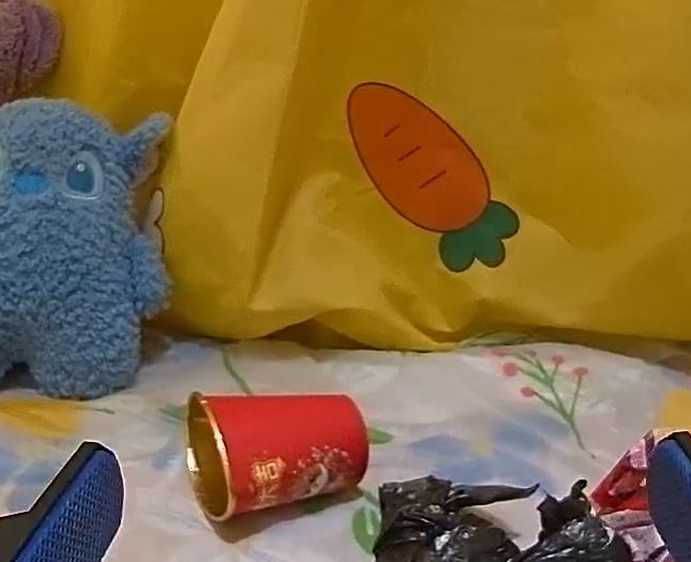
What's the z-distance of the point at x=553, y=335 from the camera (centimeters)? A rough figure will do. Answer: Around 49 centimeters.
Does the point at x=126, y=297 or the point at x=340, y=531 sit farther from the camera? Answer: I think the point at x=126, y=297.
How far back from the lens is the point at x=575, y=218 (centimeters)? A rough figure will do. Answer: Its depth is about 45 centimeters.
